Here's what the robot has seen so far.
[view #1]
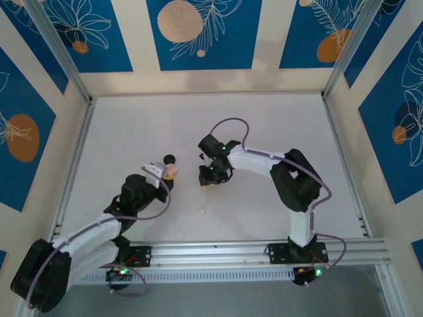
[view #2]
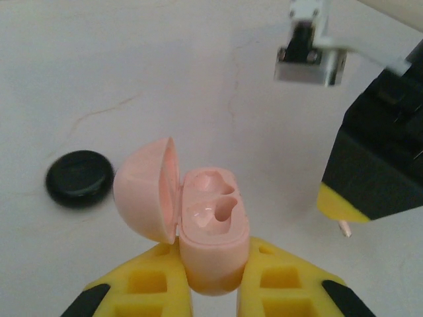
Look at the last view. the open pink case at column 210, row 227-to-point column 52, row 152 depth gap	6 inches
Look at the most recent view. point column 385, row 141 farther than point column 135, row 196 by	3 inches
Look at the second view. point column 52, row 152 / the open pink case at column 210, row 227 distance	8 inches
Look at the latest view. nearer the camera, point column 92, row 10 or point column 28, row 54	Point column 28, row 54
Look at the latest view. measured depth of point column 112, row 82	12 inches
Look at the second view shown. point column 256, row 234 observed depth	8 inches
